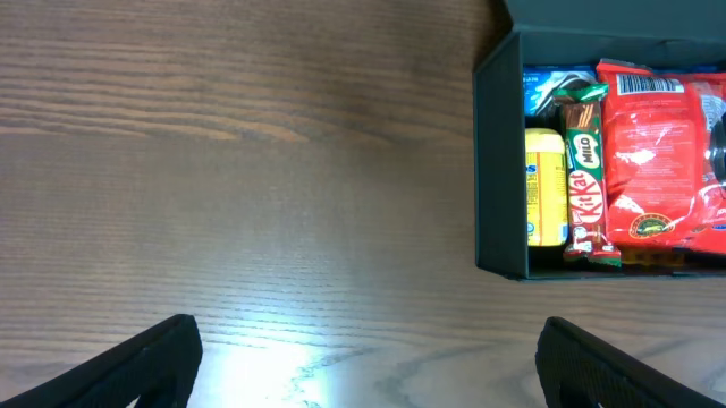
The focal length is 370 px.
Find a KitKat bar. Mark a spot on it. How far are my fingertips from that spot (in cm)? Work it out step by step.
Where the fingertips would meet: pixel (361, 335), depth ≈ 9.5 cm
KitKat bar: pixel (591, 247), depth ≈ 28.0 cm
Forward = object depth − fingertip depth = 28.0 − 9.5 = 18.5 cm
Right of the fingertips ≈ 17.4 cm
Down from the fingertips ≈ -0.1 cm
Straight-line distance = √(forward² + right² + down²) = √(18.5² + 17.4² + (-0.1)²) = 25.4 cm
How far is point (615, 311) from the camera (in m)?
0.345
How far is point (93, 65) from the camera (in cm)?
31.5
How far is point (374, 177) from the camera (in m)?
0.331
